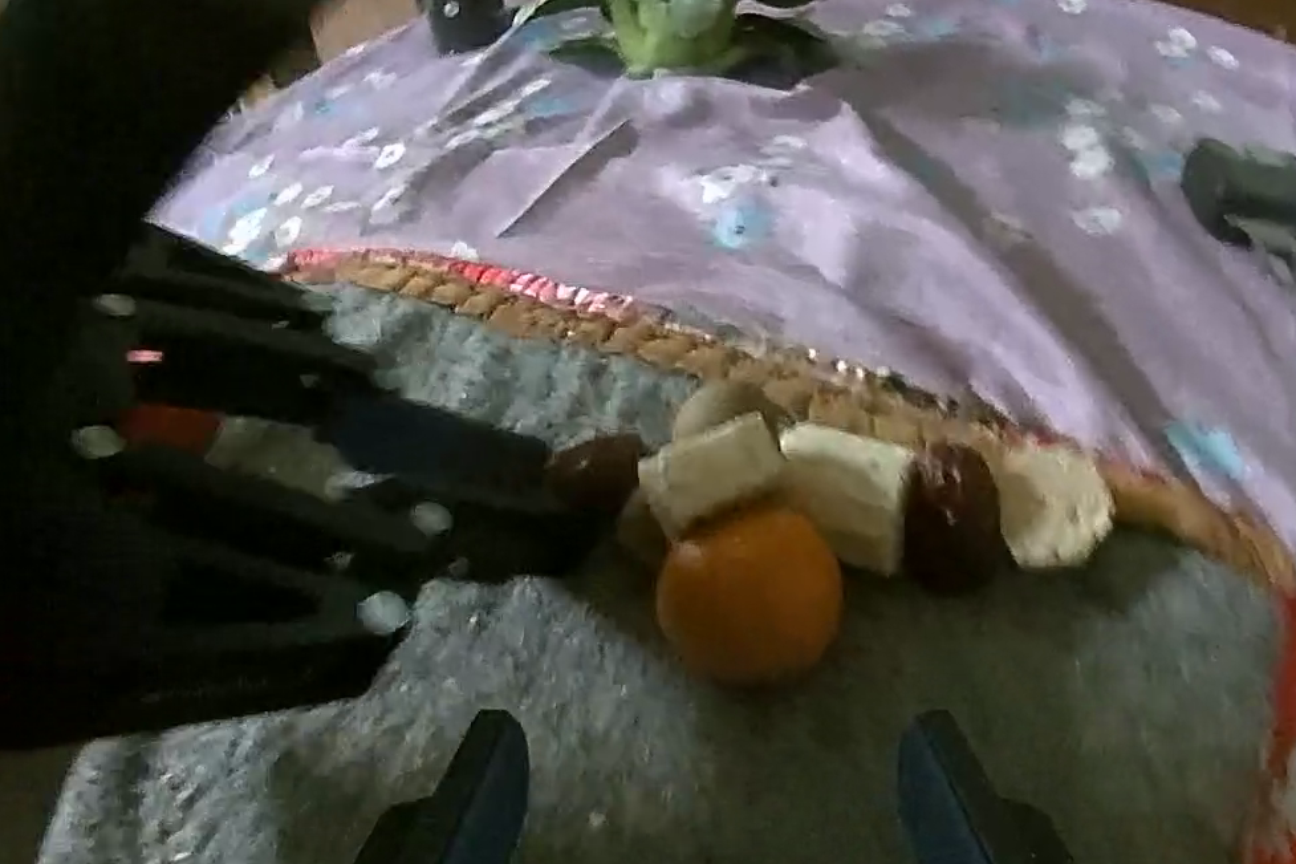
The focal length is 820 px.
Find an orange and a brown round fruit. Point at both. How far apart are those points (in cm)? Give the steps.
Orange: pixel (747, 596), depth ≈ 14.3 cm
Brown round fruit: pixel (954, 506), depth ≈ 15.4 cm
Offset across the image ≈ 4.4 cm
Depth offset = 15.4 − 14.3 = 1.1 cm
Distance = √(offset across the image² + depth offset²) = √(4.4² + 1.1²) = 4.5 cm
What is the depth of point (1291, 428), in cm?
18.3
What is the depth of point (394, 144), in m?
0.392
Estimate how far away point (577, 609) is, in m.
0.178
